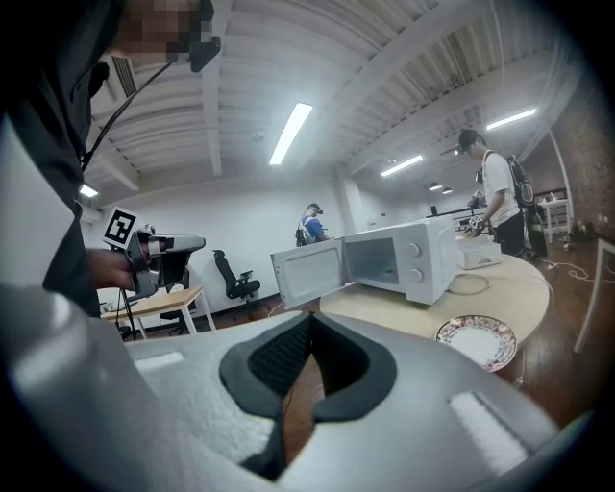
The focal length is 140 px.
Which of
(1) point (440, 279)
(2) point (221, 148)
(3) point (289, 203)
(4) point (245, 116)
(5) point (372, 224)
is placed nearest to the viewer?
(1) point (440, 279)

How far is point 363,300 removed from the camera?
0.548 meters

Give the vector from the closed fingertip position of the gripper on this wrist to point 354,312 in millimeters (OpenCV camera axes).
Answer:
(158, 194, 371)

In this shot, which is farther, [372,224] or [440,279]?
[372,224]

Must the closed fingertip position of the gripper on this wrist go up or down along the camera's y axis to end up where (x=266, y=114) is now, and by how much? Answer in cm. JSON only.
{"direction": "up", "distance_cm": 193.6}

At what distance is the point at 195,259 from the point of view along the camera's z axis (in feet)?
7.300

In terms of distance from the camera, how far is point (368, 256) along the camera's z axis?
69.9cm

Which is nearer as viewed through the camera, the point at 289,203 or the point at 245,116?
the point at 245,116

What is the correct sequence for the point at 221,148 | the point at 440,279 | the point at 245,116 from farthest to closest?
the point at 221,148
the point at 245,116
the point at 440,279

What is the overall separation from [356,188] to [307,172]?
142.2cm

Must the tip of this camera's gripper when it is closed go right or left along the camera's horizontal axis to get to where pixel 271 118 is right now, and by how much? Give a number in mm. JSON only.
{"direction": "left", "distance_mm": 601}

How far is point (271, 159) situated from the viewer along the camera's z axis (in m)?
2.015

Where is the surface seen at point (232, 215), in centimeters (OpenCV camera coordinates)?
(-153.0, -53.1, 258.9)

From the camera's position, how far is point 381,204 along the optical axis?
446.4 centimetres

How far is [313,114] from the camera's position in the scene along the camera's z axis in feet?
6.115

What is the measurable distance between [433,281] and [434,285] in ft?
0.059

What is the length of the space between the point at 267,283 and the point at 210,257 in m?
1.199

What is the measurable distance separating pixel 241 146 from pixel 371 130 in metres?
2.543

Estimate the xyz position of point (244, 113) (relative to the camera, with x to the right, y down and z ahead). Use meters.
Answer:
(-0.942, -1.826, 1.549)

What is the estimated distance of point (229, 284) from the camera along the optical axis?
7.096ft

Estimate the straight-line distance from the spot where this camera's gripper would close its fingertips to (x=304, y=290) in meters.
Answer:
0.538

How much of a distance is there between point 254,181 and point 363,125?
2455 mm

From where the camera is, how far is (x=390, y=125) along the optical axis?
88.16 inches

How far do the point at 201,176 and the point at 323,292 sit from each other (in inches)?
124.98

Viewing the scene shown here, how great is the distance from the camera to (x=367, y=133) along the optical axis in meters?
2.487

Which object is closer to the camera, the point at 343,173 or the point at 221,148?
the point at 221,148

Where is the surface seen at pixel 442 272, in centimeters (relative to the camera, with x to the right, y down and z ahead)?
(40.6, 9.1, 35.9)
